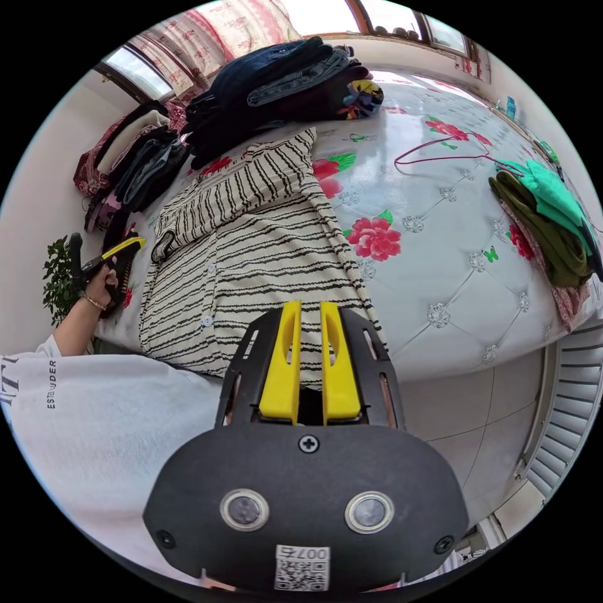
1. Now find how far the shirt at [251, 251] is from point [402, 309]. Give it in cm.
roughly 25.9 cm
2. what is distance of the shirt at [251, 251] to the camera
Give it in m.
roughly 0.297 m
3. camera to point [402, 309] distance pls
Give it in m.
roughly 0.207 m
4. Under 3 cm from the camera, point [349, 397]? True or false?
false
